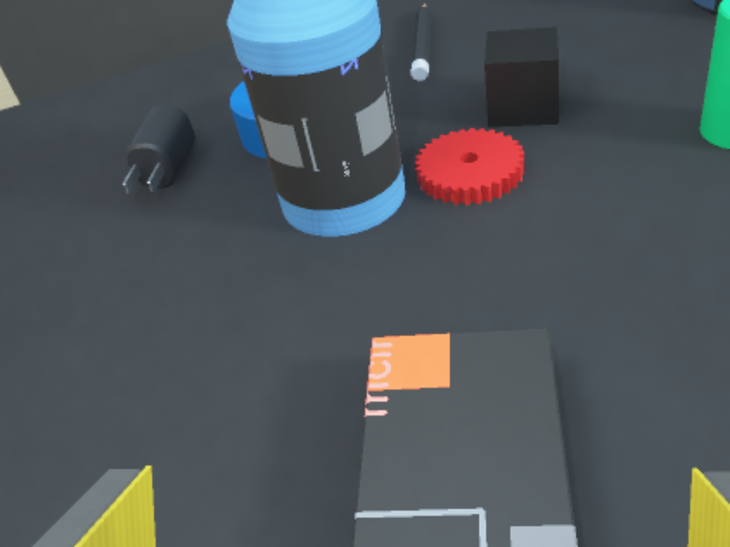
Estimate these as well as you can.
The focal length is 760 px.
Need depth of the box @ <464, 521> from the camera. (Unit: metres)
0.210 metres

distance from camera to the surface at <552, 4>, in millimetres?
493 millimetres

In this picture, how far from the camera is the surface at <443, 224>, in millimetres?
341 millimetres

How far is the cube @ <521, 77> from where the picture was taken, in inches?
14.7 inches

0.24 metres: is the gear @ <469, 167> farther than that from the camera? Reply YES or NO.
YES

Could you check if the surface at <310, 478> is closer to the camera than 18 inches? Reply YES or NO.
YES

